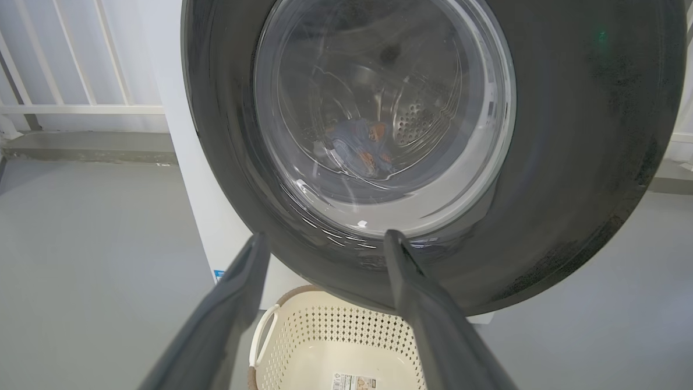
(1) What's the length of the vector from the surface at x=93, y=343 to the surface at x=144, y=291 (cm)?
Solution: 13.3 centimeters
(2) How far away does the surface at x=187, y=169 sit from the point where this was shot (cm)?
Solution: 41.5 centimeters
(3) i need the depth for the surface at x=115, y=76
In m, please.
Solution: 1.021 meters
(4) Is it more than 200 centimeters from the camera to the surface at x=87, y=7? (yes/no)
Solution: no
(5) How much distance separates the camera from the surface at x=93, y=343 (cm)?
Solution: 51.0 centimeters
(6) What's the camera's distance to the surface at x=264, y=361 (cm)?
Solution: 41.7 centimeters
